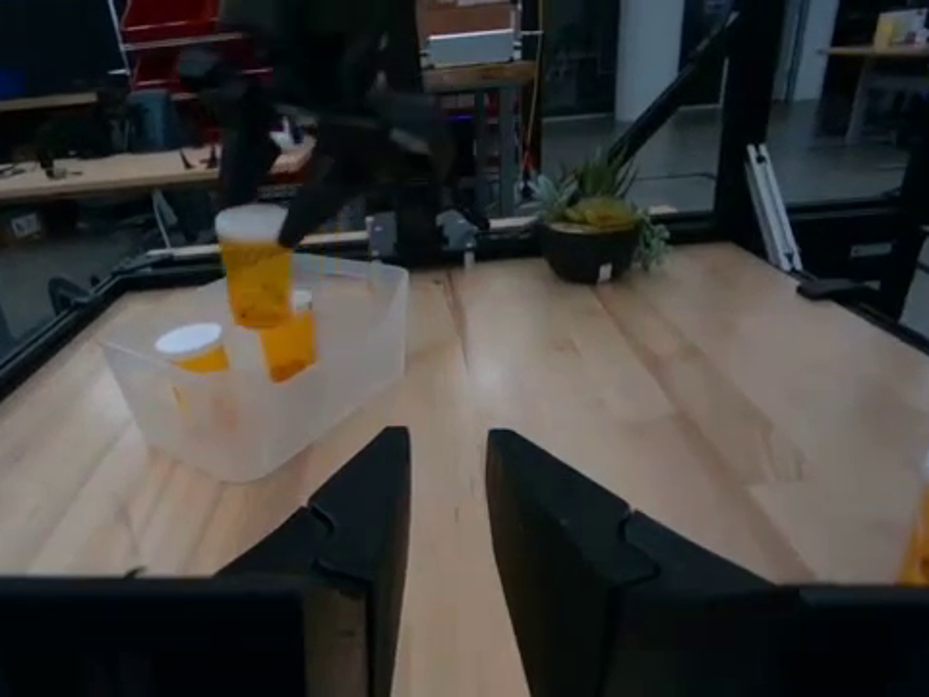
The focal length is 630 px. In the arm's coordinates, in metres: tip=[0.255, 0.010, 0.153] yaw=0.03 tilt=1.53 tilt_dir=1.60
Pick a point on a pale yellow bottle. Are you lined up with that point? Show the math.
Pale yellow bottle: pixel (291, 351)
Spot straight below the gripper: below the image
Offset right in the image ~ -0.092 m
Offset up in the image ~ 0.292 m
Image right, in the arm's axes = (cos(yaw), sin(yaw)) = (cos(0.03), sin(0.03)) = (1.000, 0.030)
Image up, in the arm's axes = (-sin(yaw), cos(yaw)) = (-0.030, 1.000)
Move = offset right * image right + offset up * image up = -0.092 * (1.000, 0.030) + 0.292 * (-0.030, 1.000) = (-0.101, 0.289) m
Target = tip + move = (0.255, 0.010) + (-0.101, 0.289) = (0.154, 0.299) m
Distance to move = sqrt((-0.101)**2 + 0.289**2) = 0.306 m
Lined up (within 0.02 m)? 0.306 >= 0.02, so no
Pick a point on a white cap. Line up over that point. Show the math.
White cap: pixel (192, 339)
Spot straight below the gripper: below the image
Offset right in the image ~ -0.159 m
Offset up in the image ~ 0.301 m
Image right, in the arm's axes = (cos(yaw), sin(yaw)) = (cos(0.03), sin(0.03)) = (1.000, 0.030)
Image up, in the arm's axes = (-sin(yaw), cos(yaw)) = (-0.030, 1.000)
Move = offset right * image right + offset up * image up = -0.159 * (1.000, 0.030) + 0.301 * (-0.030, 1.000) = (-0.168, 0.296) m
Target = tip + move = (0.255, 0.010) + (-0.168, 0.296) = (0.087, 0.306) m
Distance to move = sqrt((-0.168)**2 + 0.296**2) = 0.340 m
Lined up before moving (within 0.02 m)? 0.340 >= 0.02, so no
